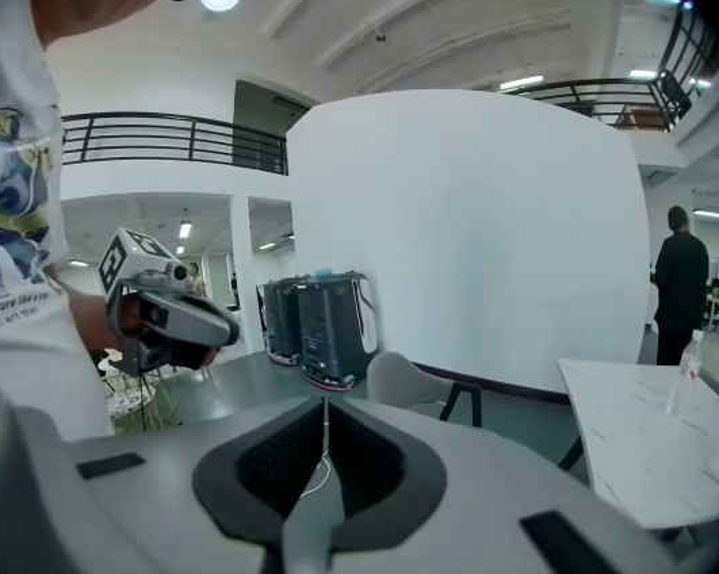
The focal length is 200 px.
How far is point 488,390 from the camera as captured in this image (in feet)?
5.259

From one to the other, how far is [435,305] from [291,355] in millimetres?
1730

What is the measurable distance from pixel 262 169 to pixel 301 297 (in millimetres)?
2667

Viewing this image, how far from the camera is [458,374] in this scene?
1.794m

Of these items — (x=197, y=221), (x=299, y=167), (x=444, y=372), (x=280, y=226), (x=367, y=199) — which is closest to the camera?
(x=444, y=372)

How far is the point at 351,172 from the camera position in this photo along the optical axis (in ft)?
7.647

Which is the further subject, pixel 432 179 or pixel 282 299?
pixel 282 299

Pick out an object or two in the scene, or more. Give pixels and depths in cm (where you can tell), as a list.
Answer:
- table (670, 447)
- chair (420, 379): 82.8 cm

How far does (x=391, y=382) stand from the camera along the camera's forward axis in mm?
762

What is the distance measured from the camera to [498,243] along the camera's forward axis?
4.919ft

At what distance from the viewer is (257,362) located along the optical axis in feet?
7.931

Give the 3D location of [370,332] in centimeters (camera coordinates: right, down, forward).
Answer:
(11.6, 46.4, 207.5)

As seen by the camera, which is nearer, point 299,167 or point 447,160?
point 447,160

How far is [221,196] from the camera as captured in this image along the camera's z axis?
245.8 centimetres

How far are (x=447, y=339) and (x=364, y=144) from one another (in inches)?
89.94

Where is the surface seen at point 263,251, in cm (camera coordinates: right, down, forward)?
(-356.9, -139.5, 710.4)

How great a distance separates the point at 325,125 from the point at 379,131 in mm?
1020

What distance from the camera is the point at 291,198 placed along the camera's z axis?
10.343 ft
